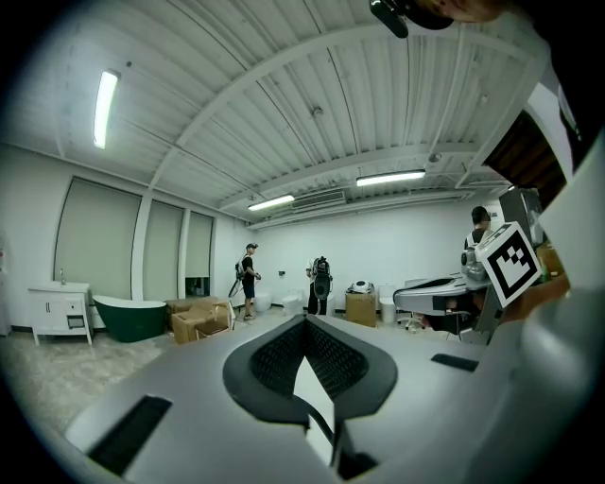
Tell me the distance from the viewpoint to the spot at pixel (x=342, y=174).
about 2585 mm
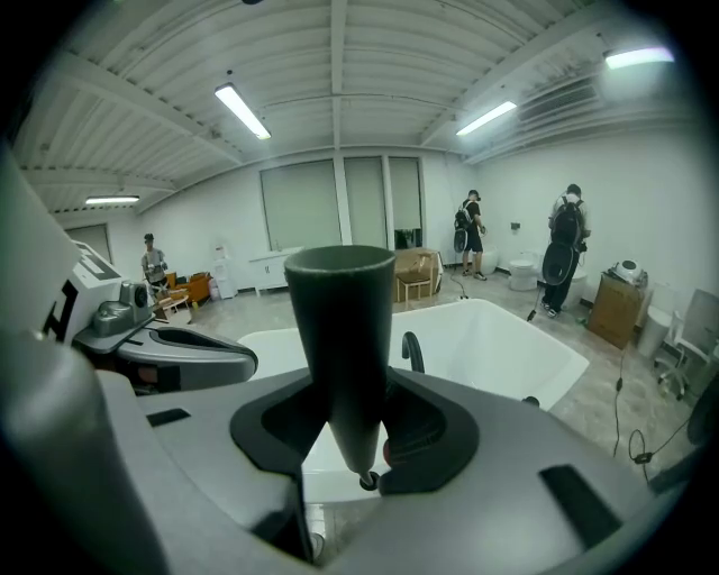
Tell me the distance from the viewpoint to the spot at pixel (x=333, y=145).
about 2687 mm
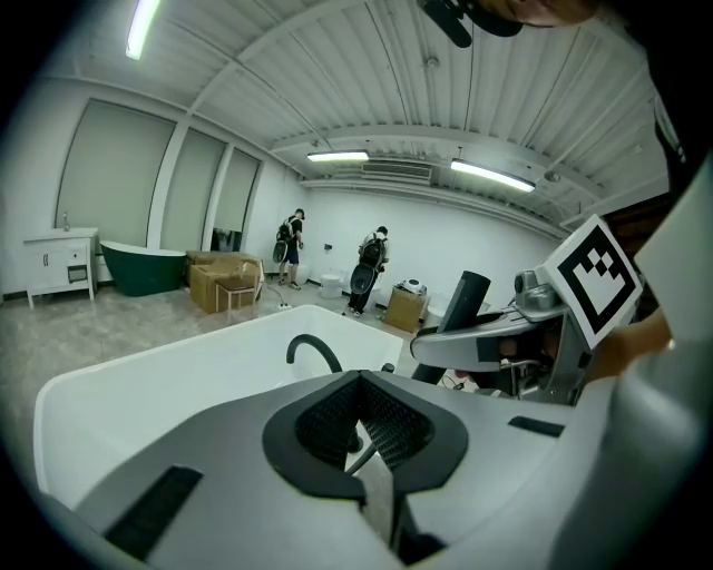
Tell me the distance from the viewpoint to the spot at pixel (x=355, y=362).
about 1058 mm
